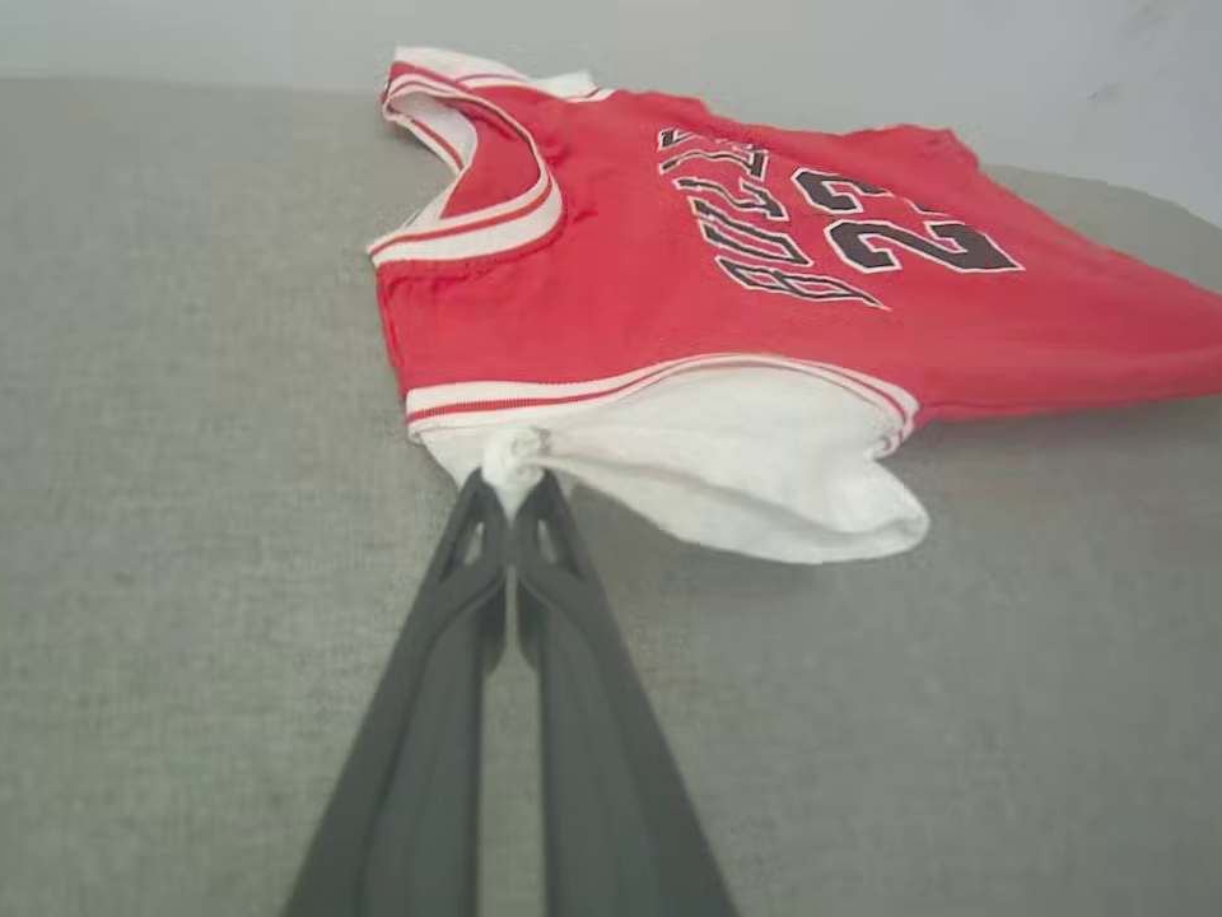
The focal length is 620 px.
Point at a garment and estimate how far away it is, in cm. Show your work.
Pixel: (704, 294)
Edges: (376, 267), (1184, 397)
Size in the image = sqrt((1184 - 376)^2 + (397 - 267)^2) = 818 px
Real size ≈ 35.9 cm
Distance from the camera = focal length * real size / size in the image = 620 * 35.9 / 818 = 27.2 cm
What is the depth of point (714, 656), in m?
0.181
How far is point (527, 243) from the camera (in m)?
0.272
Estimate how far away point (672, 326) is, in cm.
24.6
